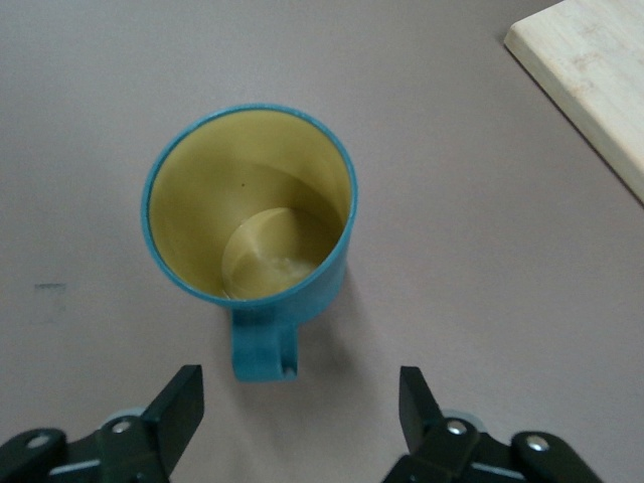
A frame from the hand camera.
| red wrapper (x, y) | Not visible |
| cup (x, y) | (253, 212) |
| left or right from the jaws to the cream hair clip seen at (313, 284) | Not in the image |
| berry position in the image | No berry in view |
